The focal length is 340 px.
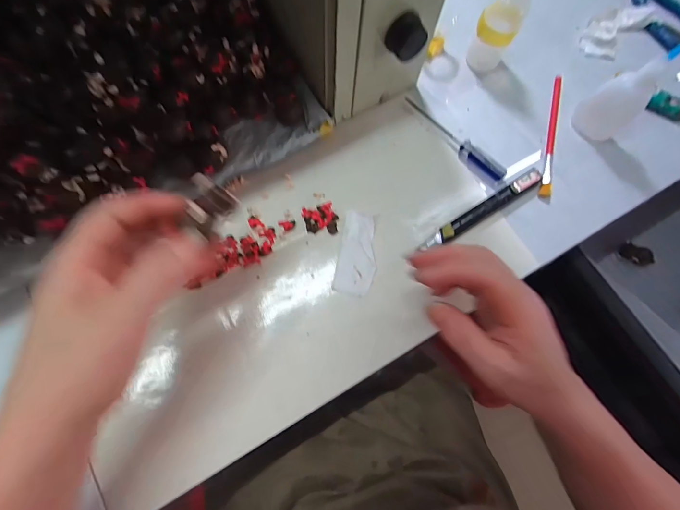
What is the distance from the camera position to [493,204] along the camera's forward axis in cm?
32.1

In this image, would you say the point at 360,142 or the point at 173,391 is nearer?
the point at 173,391

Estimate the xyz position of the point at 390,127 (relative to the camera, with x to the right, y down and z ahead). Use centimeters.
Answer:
(5.1, -13.0, 35.0)

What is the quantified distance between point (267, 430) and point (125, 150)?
0.26 metres

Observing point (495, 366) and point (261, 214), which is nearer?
point (495, 366)

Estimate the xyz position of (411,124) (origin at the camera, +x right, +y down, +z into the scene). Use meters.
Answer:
(0.073, -0.133, 0.349)

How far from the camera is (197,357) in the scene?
28.2 cm

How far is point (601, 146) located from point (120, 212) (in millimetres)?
414

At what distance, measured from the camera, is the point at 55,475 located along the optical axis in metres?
0.17

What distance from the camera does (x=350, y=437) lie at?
35.2 cm

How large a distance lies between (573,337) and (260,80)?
1.572 feet

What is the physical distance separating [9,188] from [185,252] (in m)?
0.20

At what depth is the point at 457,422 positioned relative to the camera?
0.40 metres

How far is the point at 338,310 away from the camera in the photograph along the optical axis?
29.4 cm

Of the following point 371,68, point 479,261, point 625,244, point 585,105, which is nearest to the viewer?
point 479,261

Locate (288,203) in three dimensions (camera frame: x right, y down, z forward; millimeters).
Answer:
(-48, -48, 319)

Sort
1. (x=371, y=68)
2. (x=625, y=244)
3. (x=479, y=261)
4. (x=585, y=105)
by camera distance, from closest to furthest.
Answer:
1. (x=479, y=261)
2. (x=371, y=68)
3. (x=585, y=105)
4. (x=625, y=244)

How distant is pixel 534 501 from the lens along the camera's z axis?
0.36 m

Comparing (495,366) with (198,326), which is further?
(198,326)

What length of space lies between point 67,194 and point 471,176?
1.164ft

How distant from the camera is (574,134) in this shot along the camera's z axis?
0.34m

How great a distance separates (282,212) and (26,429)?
21.9 centimetres

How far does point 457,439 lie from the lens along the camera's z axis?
390mm
